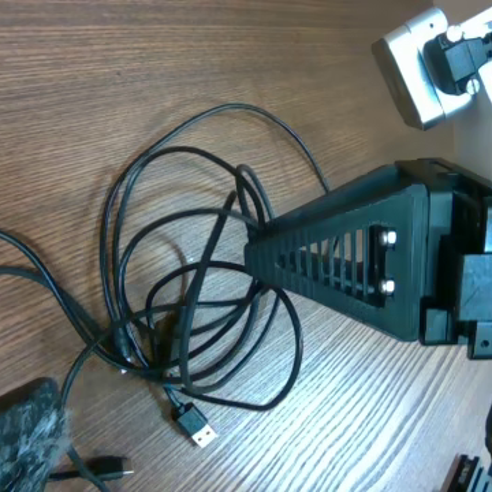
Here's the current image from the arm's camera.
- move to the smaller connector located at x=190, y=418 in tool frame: Left by 5.3 centimetres, down by 13.5 centimetres, forward by 12.0 centimetres
